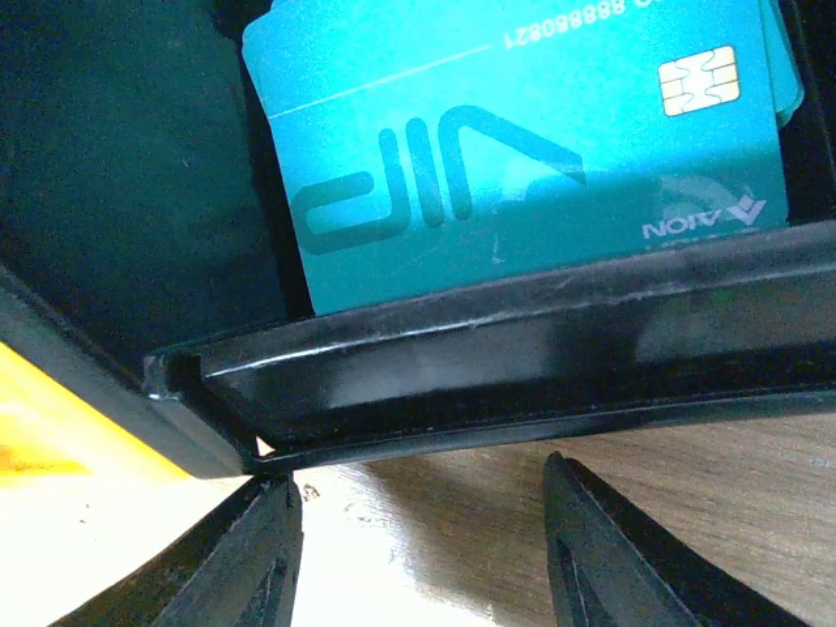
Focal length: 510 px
What is the up/down distance the TCP must travel in the tool frame to align with the teal card at (465,143)?
up: 5.9 cm

how far left-right is the teal card at (465,143) relative to the hand
right: 0.8 cm

